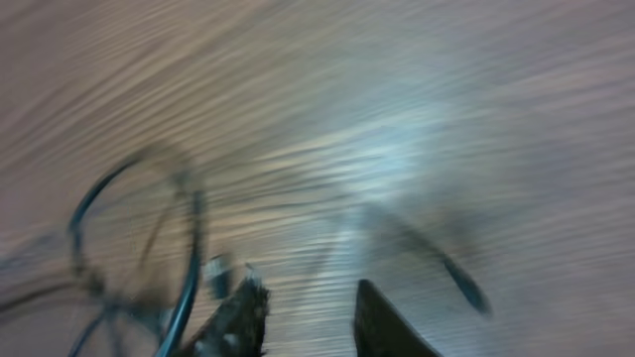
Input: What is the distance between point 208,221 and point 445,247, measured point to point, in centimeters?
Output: Measured point to point, point 208,221 and point 445,247 are 16.8 centimeters apart.
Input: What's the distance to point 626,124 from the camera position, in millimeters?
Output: The estimated depth of point 626,124 from the camera is 176 millimeters.
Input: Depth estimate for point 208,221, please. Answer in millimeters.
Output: From where the picture was taken, point 208,221 is about 245 millimeters away.
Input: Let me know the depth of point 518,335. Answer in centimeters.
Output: The camera is separated from point 518,335 by 18.6 centimeters.
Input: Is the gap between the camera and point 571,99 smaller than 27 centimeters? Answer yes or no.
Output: Yes.
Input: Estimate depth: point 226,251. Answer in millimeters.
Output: Point 226,251 lies at roughly 240 millimeters from the camera.
